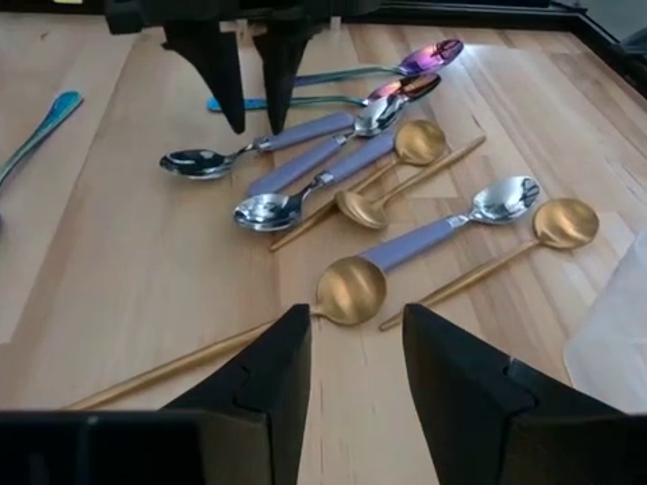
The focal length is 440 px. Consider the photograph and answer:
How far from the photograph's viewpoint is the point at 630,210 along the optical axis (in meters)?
0.326

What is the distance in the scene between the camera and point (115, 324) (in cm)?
22.7

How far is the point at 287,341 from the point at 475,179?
291mm

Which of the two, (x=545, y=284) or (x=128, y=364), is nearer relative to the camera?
(x=128, y=364)

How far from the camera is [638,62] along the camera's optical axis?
463 mm

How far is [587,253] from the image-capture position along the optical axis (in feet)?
0.956

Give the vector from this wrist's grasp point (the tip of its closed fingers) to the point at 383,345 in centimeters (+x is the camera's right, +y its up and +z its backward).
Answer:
(2.2, -3.6, -12.3)

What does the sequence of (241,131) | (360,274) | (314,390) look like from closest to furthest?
(314,390) < (360,274) < (241,131)

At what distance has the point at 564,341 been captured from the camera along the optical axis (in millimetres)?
243

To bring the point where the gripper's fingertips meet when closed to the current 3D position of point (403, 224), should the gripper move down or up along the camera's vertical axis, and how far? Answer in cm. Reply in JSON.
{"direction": "up", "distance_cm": 3.1}

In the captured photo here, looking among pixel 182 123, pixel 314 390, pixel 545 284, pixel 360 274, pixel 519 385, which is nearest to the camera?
pixel 519 385

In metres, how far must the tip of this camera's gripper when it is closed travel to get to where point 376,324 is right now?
0.136

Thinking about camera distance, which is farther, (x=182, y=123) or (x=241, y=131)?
(x=182, y=123)

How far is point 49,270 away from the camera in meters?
0.246

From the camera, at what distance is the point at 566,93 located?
445mm

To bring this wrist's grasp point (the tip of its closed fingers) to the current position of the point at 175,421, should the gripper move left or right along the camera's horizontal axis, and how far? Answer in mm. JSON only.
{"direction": "left", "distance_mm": 22}

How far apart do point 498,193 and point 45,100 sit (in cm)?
36.7

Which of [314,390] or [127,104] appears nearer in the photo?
[314,390]

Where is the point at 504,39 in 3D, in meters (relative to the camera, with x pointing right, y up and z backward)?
(0.219, 0.245, -0.525)

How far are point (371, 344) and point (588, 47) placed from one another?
0.511 m

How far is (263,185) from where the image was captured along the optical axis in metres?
0.305

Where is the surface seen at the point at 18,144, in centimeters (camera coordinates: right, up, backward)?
(-22.5, 7.2, -31.9)

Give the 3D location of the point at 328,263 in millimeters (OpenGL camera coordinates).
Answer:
(3, -13, -267)

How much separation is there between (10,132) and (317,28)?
243 mm

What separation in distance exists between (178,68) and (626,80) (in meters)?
0.471

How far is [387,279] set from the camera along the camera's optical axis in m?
0.262

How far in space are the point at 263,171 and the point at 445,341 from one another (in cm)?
25.8
